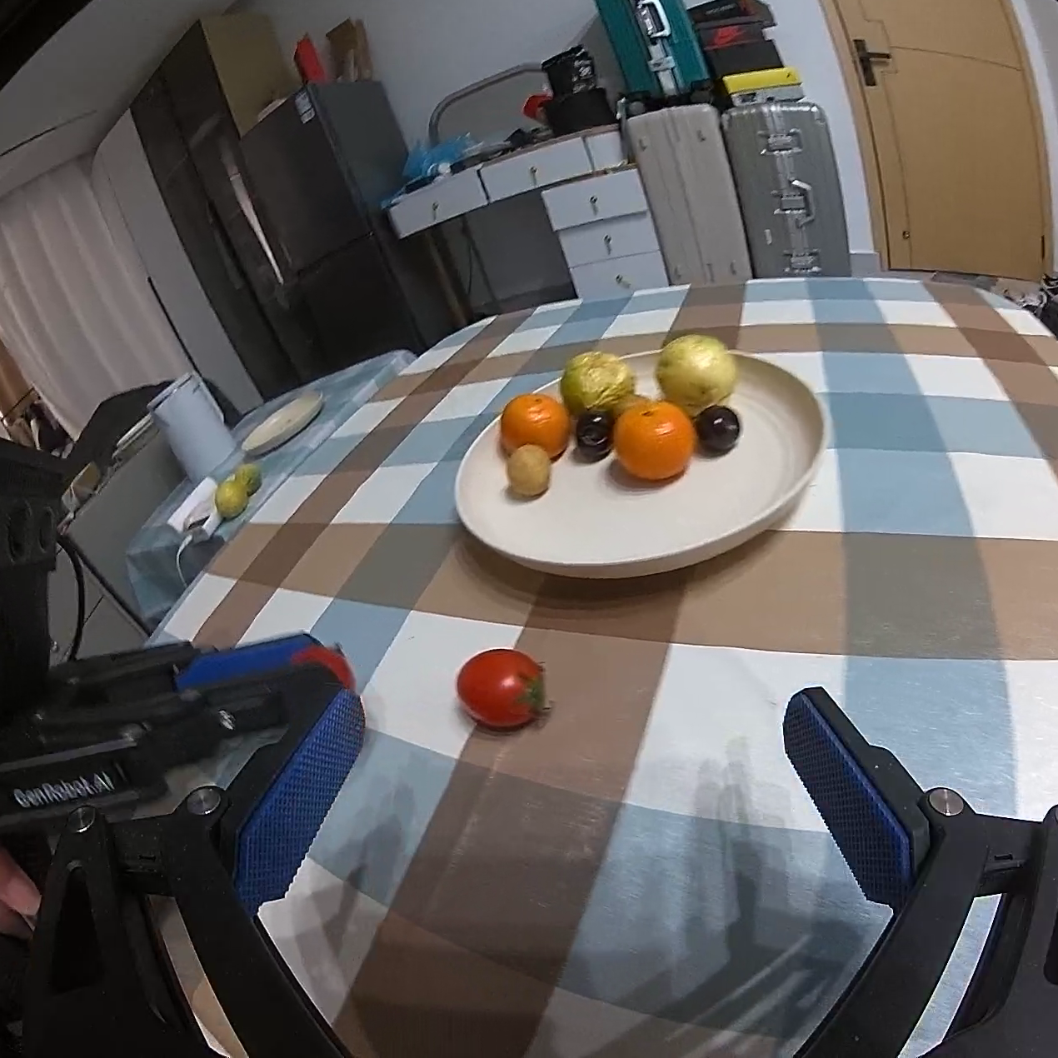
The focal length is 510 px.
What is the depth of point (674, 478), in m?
0.261
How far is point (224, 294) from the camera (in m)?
2.227
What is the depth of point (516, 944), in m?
0.122
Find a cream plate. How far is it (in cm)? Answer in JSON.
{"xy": [598, 521], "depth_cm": 25.3}
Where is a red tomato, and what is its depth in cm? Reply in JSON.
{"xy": [501, 683], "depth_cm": 17.2}
